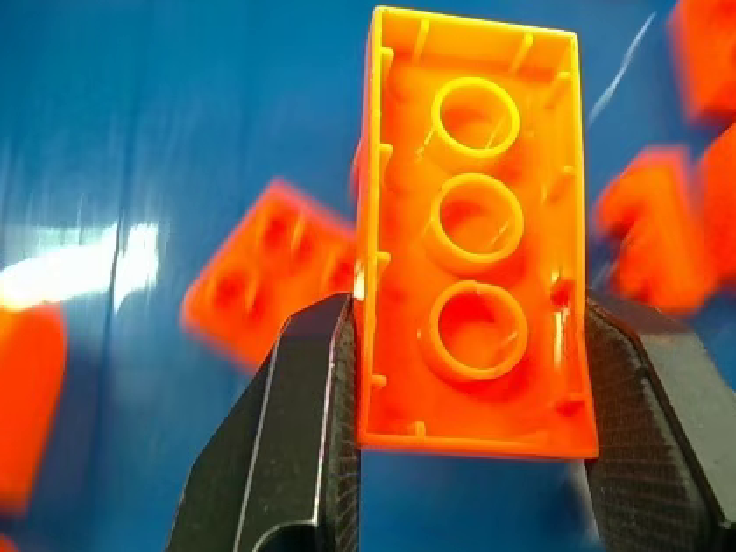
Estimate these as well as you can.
Q1. What depth would a depth sensor at the camera report for the long orange block seen at (468,233)?
1. 0.05 m 2. 0.10 m 3. 0.18 m
A1. 2. 0.10 m

Q2. Find the distance between pixel (437,284) and the camera.
1. 0.19 m 2. 0.10 m
A2. 2. 0.10 m

Q3. Tell me the distance from the viewpoint to pixel (41,461).
1. 0.13 m 2. 0.06 m
A3. 1. 0.13 m

Q4. Say how far the long orange block seen at (468,233) is from pixel (260,225).
1. 0.10 m 2. 0.18 m 3. 0.05 m
A4. 3. 0.05 m

Q5. How far away from the viewer does pixel (493,109) sit?
1. 0.18 m 2. 0.10 m
A5. 2. 0.10 m

Q6. Between pixel (155,226) and pixel (7,423), what's the distance?
1. 0.05 m 2. 0.03 m 3. 0.10 m
A6. 1. 0.05 m

Q7. Pixel (7,423) or pixel (636,360), which one's closer?
1. pixel (636,360) 2. pixel (7,423)
A7. 1. pixel (636,360)

Q8. How far is pixel (260,225) from me, looking through this camera?
1. 0.06 m 2. 0.13 m 3. 0.03 m
A8. 2. 0.13 m

